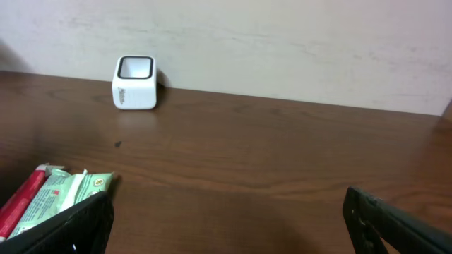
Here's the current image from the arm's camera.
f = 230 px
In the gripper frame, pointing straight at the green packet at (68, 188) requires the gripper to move down.
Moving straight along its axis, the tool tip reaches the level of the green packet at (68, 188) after 14 centimeters.
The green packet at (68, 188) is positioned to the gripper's left.
